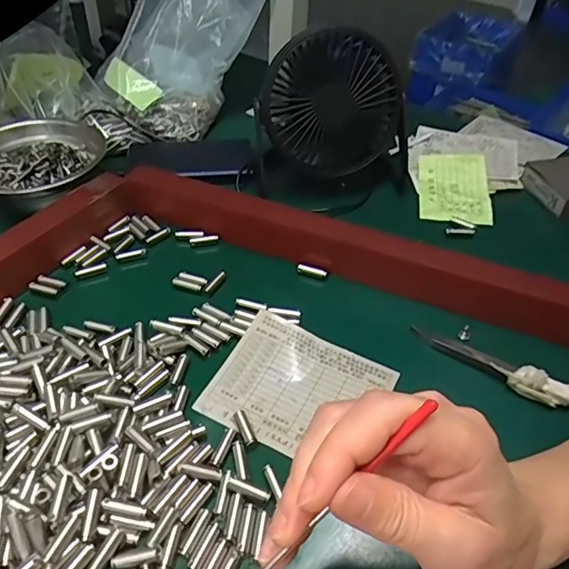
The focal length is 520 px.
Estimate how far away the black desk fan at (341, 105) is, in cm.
49.6
